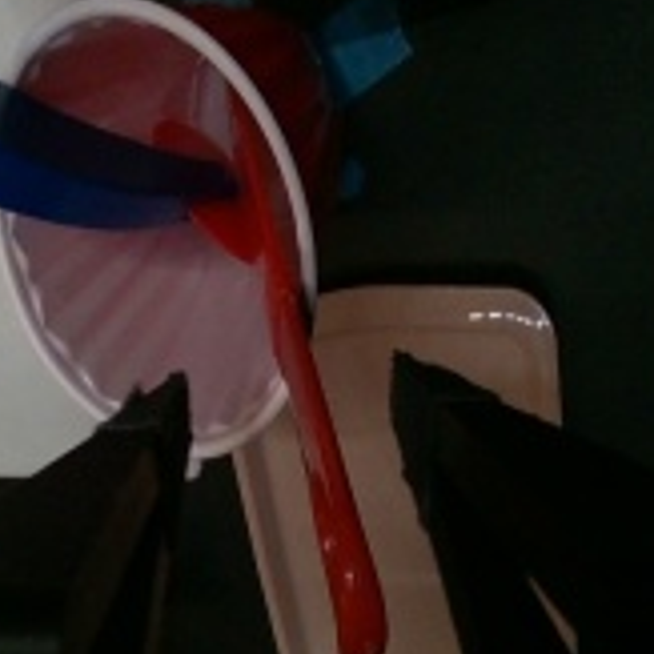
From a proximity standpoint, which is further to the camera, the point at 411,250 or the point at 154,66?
the point at 411,250

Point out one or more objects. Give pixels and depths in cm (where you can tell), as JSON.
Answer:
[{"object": "red knife", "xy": [318, 471]}, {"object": "pink tray", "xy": [447, 631]}, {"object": "red cup", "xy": [138, 314], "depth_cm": 20.4}]

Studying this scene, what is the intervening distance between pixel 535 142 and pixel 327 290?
98 mm

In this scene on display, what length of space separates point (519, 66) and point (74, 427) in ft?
0.910

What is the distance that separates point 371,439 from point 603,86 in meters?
0.150

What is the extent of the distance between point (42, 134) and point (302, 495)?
219 mm

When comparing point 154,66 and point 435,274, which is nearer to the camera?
point 154,66

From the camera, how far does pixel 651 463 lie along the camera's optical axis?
0.922 ft

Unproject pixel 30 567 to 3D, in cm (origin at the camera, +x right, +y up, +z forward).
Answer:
(-3.5, -2.2, 7.2)

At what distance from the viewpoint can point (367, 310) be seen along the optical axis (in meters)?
0.282

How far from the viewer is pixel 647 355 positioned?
26.4 cm

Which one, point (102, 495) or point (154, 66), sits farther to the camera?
point (154, 66)

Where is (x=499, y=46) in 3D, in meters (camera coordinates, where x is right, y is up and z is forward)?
(0.063, 0.077, 0.237)

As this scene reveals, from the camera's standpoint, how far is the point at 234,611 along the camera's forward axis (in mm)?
378

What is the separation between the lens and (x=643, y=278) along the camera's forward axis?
0.833 ft

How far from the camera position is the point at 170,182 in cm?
17.9

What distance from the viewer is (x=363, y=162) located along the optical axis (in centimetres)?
26.4

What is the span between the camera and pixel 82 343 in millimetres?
188
